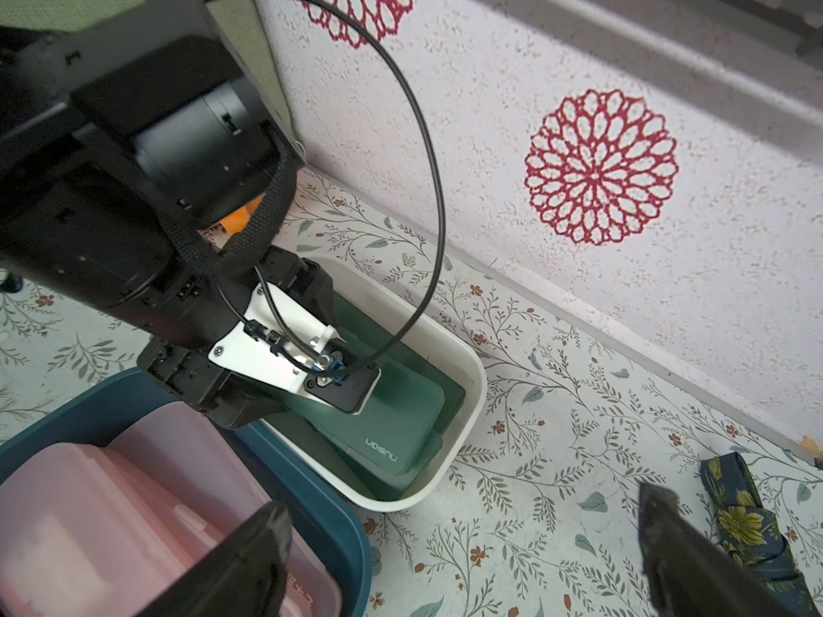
> Gripper needs to go left or right to reach the blue bin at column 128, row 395?
left
> How far should I advance the hand so its fingertips are level with the blue bin?
approximately 16.7 centimeters
